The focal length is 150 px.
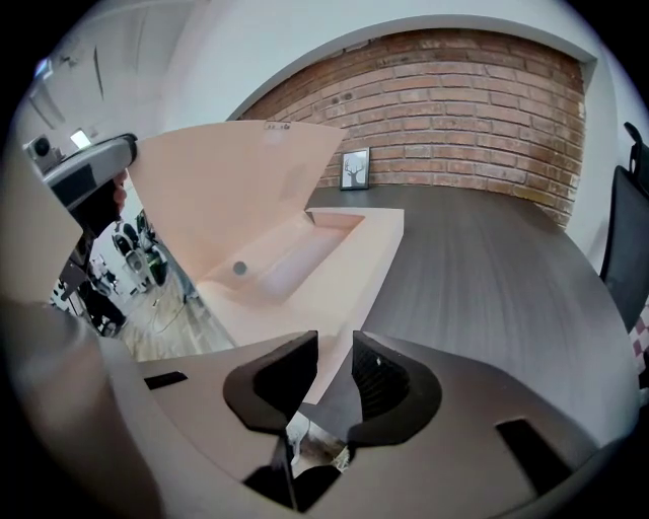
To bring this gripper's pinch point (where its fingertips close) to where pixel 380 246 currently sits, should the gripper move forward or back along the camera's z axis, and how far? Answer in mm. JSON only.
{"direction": "forward", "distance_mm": 85}

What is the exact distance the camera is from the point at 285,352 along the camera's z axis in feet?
0.244

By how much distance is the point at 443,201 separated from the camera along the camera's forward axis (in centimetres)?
40.5

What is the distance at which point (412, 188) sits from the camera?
570 millimetres

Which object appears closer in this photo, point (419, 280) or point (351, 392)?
point (351, 392)

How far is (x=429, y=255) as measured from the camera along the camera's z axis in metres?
0.229

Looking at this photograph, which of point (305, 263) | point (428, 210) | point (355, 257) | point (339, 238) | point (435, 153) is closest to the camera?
point (355, 257)

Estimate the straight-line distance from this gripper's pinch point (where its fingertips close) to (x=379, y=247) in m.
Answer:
0.127

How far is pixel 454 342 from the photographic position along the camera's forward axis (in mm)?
118

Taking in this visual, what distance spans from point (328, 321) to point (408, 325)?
0.090 m

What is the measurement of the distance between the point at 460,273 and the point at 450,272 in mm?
16

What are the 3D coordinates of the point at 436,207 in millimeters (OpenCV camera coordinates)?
(302, -147, 377)

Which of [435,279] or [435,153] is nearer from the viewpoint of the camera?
[435,279]

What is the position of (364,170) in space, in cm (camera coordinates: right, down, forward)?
(15.3, -40.6, 64.2)

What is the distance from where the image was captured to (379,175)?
0.662 metres

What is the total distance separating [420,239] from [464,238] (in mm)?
93

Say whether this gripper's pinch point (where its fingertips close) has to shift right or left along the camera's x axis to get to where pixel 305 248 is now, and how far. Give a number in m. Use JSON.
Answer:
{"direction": "left", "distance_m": 0.045}

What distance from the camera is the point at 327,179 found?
824 millimetres

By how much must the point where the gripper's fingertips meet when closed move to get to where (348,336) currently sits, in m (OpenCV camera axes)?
(0.023, 0.021, 0.030)

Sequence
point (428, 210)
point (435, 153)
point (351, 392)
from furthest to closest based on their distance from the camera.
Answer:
point (435, 153)
point (428, 210)
point (351, 392)

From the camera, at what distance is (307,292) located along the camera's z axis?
0.149 metres

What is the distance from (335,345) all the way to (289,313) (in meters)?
0.050

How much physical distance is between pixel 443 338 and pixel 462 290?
0.078 m

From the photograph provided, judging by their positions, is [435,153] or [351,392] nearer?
[351,392]

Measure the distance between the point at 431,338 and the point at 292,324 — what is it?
5.46 inches

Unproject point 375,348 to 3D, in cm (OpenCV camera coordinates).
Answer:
(2.5, 5.2, 7.8)

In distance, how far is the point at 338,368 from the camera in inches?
5.25
